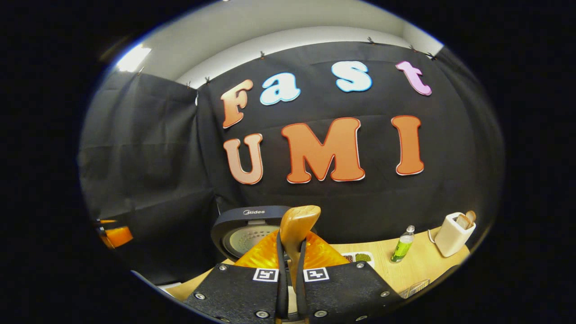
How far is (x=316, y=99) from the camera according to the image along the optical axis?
0.62 m

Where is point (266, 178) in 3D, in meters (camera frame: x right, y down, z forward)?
(-0.120, 0.082, 0.759)

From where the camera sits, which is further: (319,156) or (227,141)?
(227,141)

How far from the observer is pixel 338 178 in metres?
0.61

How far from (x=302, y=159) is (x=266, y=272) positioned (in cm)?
61.4

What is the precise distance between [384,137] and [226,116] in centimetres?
91.0

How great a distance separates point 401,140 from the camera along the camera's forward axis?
19.39 inches

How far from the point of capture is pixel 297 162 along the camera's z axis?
0.67 metres

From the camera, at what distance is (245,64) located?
2.470 feet

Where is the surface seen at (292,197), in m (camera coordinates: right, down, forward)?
(0.019, 0.189, 0.713)

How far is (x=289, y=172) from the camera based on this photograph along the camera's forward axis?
701 mm

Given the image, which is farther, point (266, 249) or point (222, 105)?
point (222, 105)

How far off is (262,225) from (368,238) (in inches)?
26.08

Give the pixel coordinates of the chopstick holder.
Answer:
[453,233]

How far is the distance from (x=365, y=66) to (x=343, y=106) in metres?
0.33

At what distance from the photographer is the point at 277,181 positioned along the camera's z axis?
73.2 centimetres

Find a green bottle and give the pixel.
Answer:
(402, 245)

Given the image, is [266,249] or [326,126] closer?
[266,249]

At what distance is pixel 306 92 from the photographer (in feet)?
2.07
